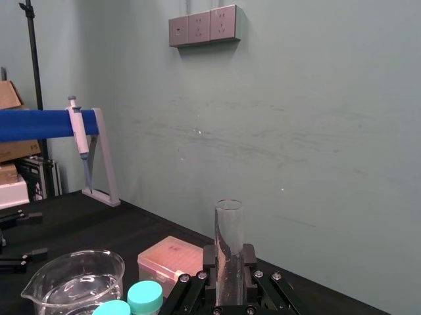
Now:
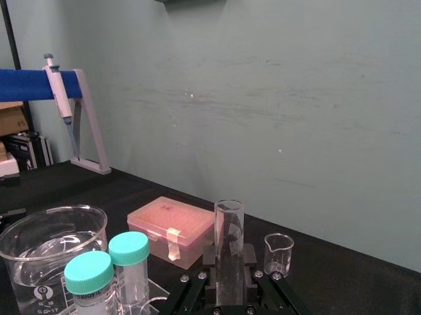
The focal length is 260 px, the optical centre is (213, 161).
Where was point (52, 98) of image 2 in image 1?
[72, 135]
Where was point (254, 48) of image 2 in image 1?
[260, 94]
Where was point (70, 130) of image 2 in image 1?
[85, 165]
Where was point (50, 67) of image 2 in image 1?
[73, 108]
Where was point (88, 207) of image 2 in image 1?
[108, 253]
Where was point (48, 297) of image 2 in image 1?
out of view
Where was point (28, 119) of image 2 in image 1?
[43, 146]
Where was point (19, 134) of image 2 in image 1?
[31, 157]
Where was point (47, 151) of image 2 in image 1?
[57, 176]
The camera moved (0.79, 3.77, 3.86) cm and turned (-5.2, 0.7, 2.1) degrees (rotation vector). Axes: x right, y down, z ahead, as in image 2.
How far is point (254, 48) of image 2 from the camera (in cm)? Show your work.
In image 1: (260, 94)
Lens distortion: small
Without the rotation = (260, 94) rotated by (5.2, -0.7, -2.1) degrees = (255, 67)
Shift in y = 67 − 48 = 19 px
Pixels from centre = 67 − 161 = -94 px
Depth = (focal length × move down − pixels from centre × move ahead) / shift = (260 × 3.77 − (-94) × 3.86) / 19 = (980.2 − (-362.84)) / 19 = 1343.04 / 19 = 70.7 cm
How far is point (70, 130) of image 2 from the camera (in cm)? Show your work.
In image 1: (85, 165)
Lens distortion: small
Without the rotation = (85, 165) rotated by (5.2, -0.7, -2.1) degrees = (81, 146)
Shift in y = 146 − 130 = 16 px
Pixels from centre = 146 − 161 = -15 px
Depth = (focal length × move down − pixels from centre × move ahead) / shift = (260 × 3.77 − (-15) × 3.86) / 16 = (980.2 − (-57.9)) / 16 = 1038.1 / 16 = 64.9 cm
